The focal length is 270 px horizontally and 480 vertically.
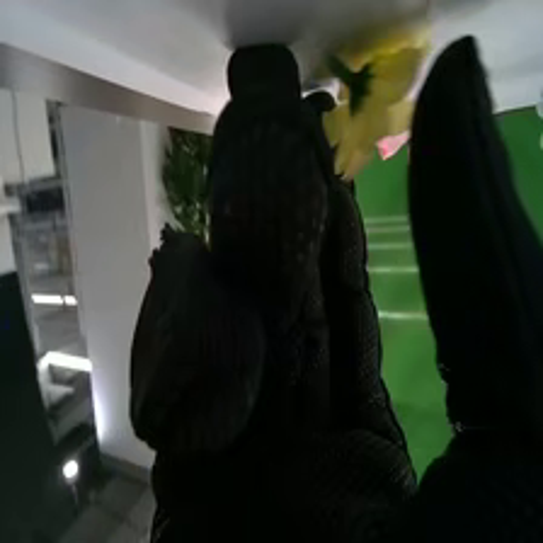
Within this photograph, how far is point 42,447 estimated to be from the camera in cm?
67.7

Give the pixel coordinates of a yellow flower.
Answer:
(384,88)

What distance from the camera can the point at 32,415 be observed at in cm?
66.0

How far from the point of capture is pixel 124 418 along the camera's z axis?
116.68 inches

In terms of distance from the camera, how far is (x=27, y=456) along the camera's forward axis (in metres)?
0.65

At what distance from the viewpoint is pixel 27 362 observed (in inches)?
25.83
